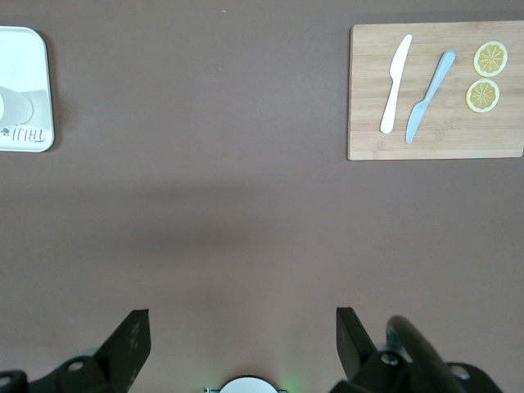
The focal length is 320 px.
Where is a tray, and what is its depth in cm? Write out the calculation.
Pixel: (29, 65)
Opposite edges: (27, 28), (27, 151)
Apparent size = 151 - 28 = 123 px
Real size ≈ 22.0 cm
Depth = focal length * real size / apparent size = 320 * 22.0 / 123 = 57.2 cm
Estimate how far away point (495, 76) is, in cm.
57.4
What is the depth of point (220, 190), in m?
0.626
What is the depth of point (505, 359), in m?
0.697
